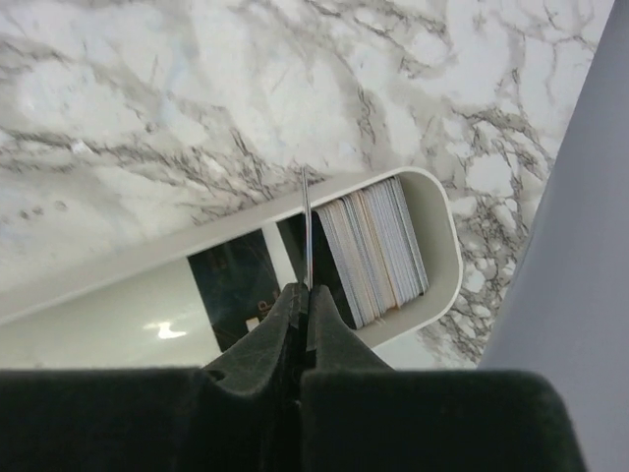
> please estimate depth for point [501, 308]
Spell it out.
Forty-one centimetres.
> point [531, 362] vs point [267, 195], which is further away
Point [531, 362].
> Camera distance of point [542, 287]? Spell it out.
Forty-one centimetres.
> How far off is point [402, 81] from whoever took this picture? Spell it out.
Thirty-four centimetres.
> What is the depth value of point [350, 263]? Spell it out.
Twenty-seven centimetres.
